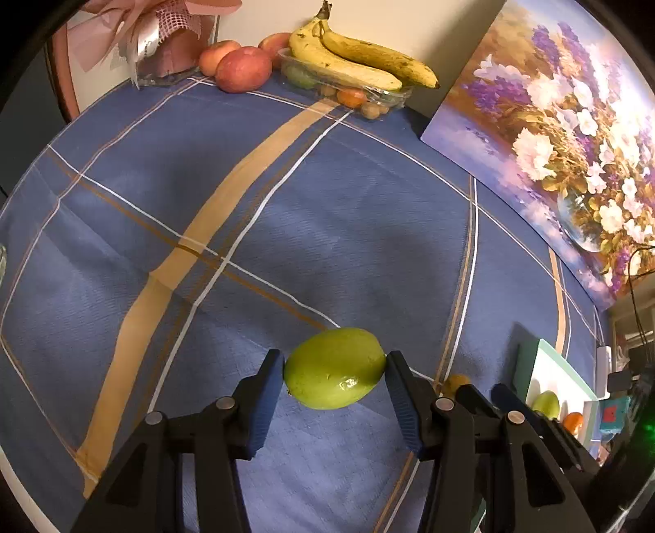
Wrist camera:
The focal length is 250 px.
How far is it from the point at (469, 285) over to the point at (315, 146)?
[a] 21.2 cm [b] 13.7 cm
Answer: [a] 21.2 cm
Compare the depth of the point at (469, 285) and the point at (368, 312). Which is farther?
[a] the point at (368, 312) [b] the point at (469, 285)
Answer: [b] the point at (469, 285)
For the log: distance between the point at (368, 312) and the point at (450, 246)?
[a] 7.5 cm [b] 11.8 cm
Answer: [b] 11.8 cm
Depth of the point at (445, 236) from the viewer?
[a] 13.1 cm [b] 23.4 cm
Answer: [b] 23.4 cm
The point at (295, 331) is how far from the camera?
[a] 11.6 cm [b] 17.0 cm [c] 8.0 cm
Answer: [b] 17.0 cm
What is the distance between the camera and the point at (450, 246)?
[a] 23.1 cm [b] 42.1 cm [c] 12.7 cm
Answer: [a] 23.1 cm
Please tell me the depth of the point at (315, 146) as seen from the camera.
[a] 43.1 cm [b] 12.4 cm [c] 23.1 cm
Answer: [c] 23.1 cm
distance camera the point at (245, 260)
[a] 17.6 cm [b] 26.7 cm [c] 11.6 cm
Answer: [a] 17.6 cm
